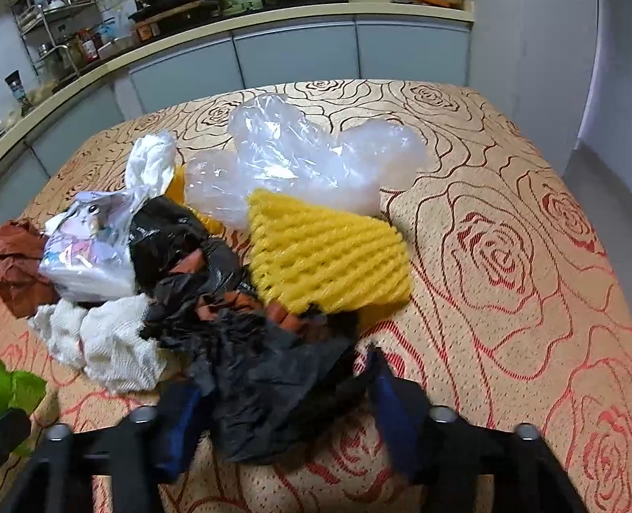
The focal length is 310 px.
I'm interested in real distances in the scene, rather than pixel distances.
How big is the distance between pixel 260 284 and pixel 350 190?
0.238 feet

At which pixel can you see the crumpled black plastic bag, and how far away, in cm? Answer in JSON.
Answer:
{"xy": [266, 377], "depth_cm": 8.9}

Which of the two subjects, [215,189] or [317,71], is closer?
[215,189]

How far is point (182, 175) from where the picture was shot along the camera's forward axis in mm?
178

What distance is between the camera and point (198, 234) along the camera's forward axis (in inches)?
5.58

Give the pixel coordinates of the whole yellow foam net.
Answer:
(326,257)

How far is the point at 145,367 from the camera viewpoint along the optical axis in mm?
103

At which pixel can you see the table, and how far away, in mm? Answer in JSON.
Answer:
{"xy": [496, 163], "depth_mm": 222}

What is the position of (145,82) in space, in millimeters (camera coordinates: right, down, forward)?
(-534, -582, 767)

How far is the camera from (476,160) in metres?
0.22

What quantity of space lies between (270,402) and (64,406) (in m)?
0.14

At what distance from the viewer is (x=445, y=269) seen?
0.16m

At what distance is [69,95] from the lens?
1.754 feet

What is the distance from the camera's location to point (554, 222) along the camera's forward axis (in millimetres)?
173

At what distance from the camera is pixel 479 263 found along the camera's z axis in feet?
0.51

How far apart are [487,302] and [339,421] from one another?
0.10m

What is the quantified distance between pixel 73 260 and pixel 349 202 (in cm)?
13.5

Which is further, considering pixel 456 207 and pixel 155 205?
pixel 456 207

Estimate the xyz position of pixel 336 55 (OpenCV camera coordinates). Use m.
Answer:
(0.073, -0.609, 0.784)

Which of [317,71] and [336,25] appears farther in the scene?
[317,71]
